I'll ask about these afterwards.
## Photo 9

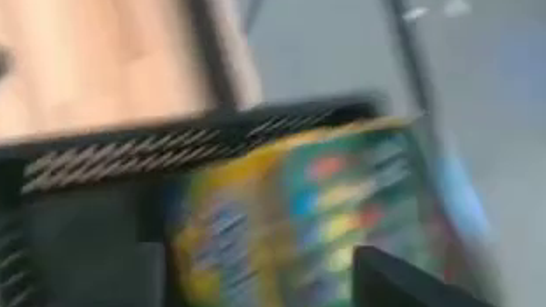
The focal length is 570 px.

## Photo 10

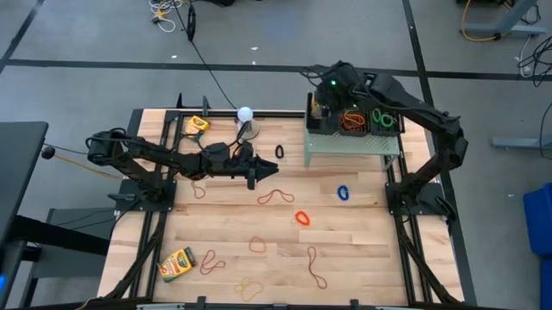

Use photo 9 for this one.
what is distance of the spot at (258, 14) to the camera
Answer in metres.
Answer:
Around 1.43 meters
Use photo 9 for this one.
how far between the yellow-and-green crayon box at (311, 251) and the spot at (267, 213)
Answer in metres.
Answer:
Around 0.02 meters
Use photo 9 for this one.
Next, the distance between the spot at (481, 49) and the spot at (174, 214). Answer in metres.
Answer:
Around 1.72 meters
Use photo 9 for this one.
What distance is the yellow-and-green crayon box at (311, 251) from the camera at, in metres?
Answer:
Around 0.16 meters
